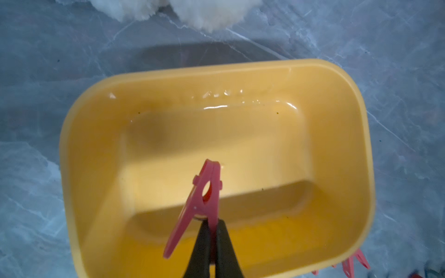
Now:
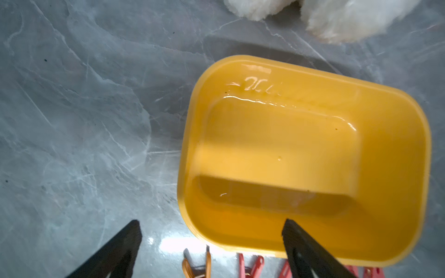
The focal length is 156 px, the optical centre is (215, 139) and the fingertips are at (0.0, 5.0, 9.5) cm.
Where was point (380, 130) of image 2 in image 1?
[318, 104]
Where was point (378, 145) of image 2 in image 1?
[320, 120]
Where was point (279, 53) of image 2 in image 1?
[193, 47]
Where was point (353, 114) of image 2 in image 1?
[288, 92]
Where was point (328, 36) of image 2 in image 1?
[202, 24]
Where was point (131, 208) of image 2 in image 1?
[68, 276]
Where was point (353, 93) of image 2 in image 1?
[271, 76]
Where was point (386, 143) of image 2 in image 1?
[325, 117]
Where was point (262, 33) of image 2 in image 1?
[167, 30]
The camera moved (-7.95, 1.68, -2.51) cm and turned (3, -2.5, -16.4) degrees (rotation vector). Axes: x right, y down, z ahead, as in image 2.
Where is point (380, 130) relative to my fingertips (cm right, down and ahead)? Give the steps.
In image 1: (318, 104)
Lens distortion: small
With the camera's turn undone = (318, 104) rotated by (-3, 2.5, 16.4) degrees = (332, 144)
Disparity in x = 332 - 380 = -48 px
Pixels from centre = 332 - 215 = 117 px
Depth = (focal length * move right - pixels from centre * move ahead) / disparity = (156 * (-7.95) - 117 * (-2.51)) / (-48) = (-1240.2 - (-293.67)) / (-48) = -946.53 / (-48) = 19.7 cm
Right of the camera ≈ 21.0 cm
Down from the camera ≈ -1.1 cm
Offset = (right, down, depth) - fingertips = (21.0, -1.1, 19.7) - (0.0, 5.0, 9.5) = (21.0, -6.1, 10.2) cm
Would closing now pinch that exact spot? no
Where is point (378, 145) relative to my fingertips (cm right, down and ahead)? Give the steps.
In image 1: (320, 120)
Lens distortion: small
With the camera's turn undone = (320, 120) rotated by (-3, 2.5, 16.4) degrees = (330, 160)
Disparity in x = 330 - 378 = -48 px
Pixels from centre = 330 - 215 = 115 px
Depth = (focal length * move right - pixels from centre * move ahead) / disparity = (156 * (-7.95) - 115 * (-2.51)) / (-48) = (-1240.2 - (-288.65)) / (-48) = -951.55 / (-48) = 19.8 cm
Right of the camera = (x - centre x) * depth / focal length = (378 - 215) * 19.8 / 156 = 20.7 cm
Down from the camera = (y - centre y) * depth / focal length = (145 - 139) * 19.8 / 156 = 0.8 cm
Offset = (right, down, depth) - fingertips = (20.7, 0.8, 19.8) - (0.0, 5.0, 9.5) = (20.7, -4.2, 10.3) cm
Would closing now pinch that exact spot? no
